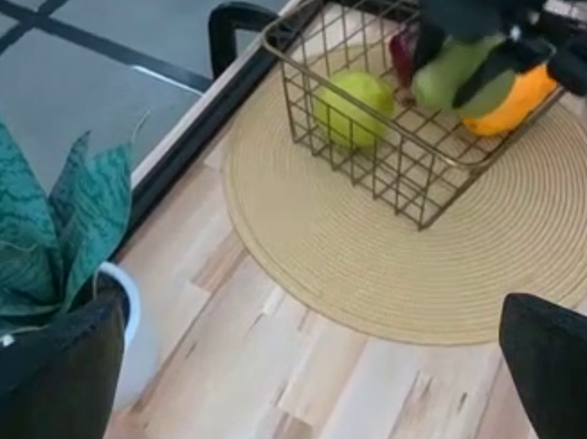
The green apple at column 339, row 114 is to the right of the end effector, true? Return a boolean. True
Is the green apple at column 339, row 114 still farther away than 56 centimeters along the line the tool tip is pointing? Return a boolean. False
